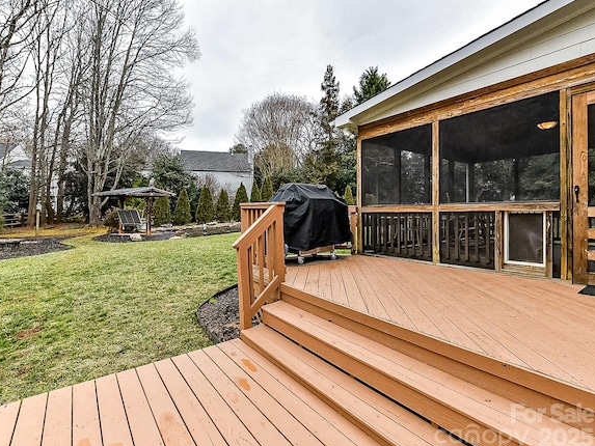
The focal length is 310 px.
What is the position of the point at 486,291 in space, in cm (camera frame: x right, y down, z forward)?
(188, 68, 319)

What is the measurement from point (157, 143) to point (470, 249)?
20.4m

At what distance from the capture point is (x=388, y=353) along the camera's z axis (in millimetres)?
2222

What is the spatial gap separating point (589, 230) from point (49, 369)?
564 cm

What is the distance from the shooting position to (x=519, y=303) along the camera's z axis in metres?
2.80

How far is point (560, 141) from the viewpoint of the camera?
3498 mm

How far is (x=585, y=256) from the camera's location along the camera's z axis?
3376mm

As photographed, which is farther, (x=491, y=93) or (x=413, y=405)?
(x=491, y=93)

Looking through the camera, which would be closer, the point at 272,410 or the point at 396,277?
the point at 272,410

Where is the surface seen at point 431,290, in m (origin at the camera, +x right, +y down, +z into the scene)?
(1.35, 0.69, 3.23)

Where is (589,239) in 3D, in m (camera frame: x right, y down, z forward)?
(3.02, 0.16, 3.34)

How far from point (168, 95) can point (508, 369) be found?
59.9ft

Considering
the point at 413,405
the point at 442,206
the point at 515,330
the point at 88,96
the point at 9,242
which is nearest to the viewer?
the point at 413,405

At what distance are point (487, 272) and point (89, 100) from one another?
717 inches

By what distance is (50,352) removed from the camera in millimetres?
3323

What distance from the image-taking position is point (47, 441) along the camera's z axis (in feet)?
5.91

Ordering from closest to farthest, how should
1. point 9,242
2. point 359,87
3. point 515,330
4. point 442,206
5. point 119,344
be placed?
point 515,330
point 119,344
point 442,206
point 9,242
point 359,87

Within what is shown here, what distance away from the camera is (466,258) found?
4468 mm

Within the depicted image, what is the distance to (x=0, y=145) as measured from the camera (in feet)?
78.4

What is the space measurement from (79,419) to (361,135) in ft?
17.8

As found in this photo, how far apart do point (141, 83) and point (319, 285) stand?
1725 centimetres

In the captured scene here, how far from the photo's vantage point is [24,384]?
2.77 m

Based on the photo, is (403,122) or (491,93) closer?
(491,93)
